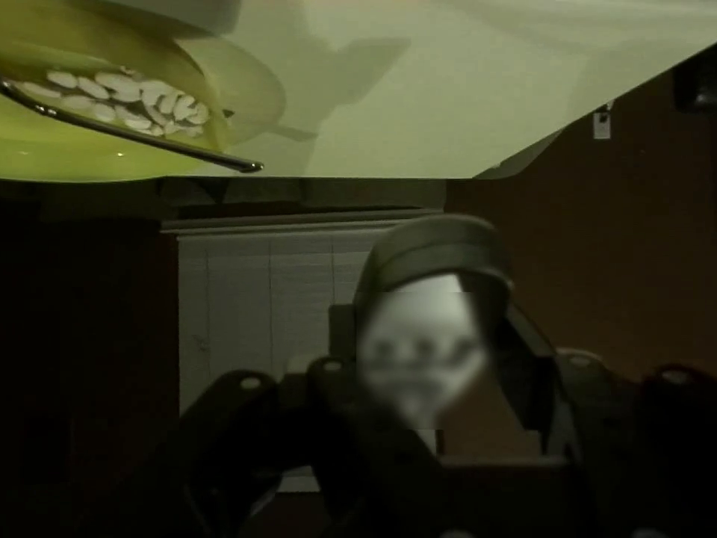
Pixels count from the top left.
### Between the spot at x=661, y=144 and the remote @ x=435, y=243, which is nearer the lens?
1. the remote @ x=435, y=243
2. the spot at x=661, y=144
1.

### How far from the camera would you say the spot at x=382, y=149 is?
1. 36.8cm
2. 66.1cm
1.

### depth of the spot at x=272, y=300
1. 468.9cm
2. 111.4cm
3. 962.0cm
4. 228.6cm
4.

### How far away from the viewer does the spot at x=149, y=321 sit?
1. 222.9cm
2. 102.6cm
1.

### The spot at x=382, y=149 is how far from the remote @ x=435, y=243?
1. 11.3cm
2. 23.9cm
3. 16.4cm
2.

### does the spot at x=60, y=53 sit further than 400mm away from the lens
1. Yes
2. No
2.

